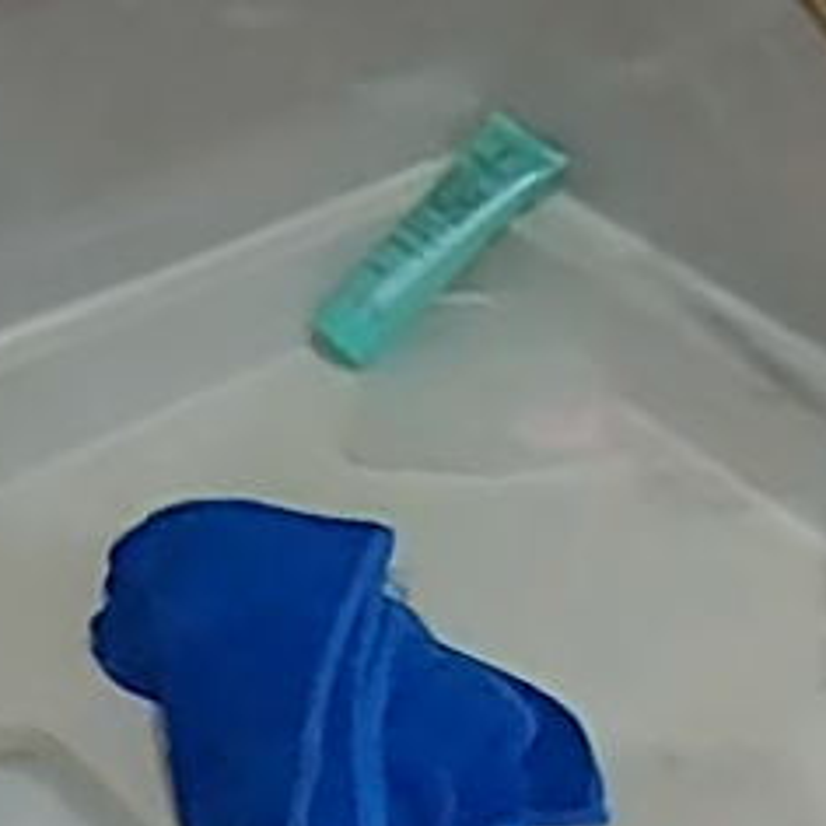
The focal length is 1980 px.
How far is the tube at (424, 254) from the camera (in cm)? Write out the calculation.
Edge pixels: (535, 134), (336, 360)
Actual size ≈ 12.4 cm
Apparent size = √((535 - 336)² + (360 - 134)²) = 301 px
Depth = focal length · actual size / apparent size = 1980 · 12.4 / 301 = 81.6 cm
